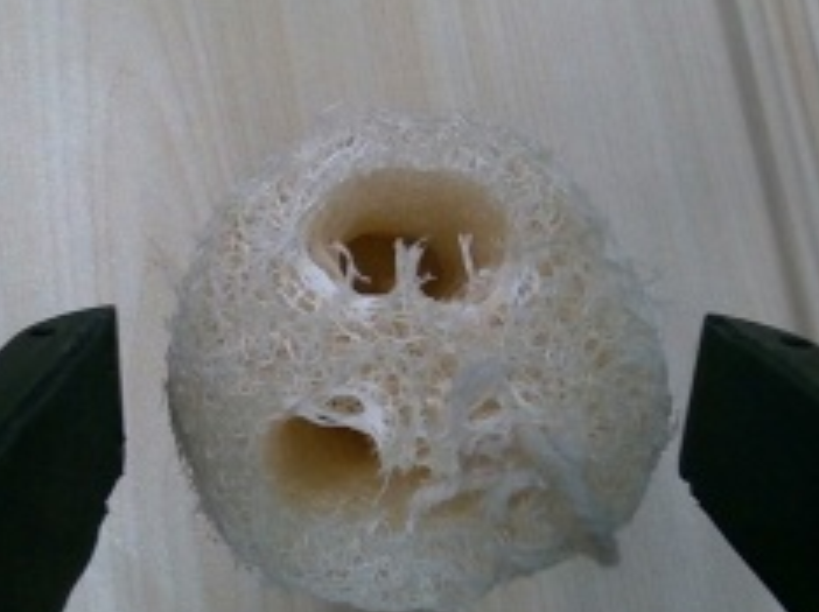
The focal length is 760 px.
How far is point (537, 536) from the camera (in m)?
0.084
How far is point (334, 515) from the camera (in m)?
0.087
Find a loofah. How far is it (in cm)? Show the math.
Location: (418, 365)
Opposite edges: (175, 435), (643, 291)
Size in pixels = √((643 − 175)² + (435 − 291)²) = 490 px
Real size ≈ 5.9 cm
Depth = focal length × real size ÷ size in pixels = 760 × 5.9 ÷ 490 = 9.2 cm
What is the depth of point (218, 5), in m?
0.177
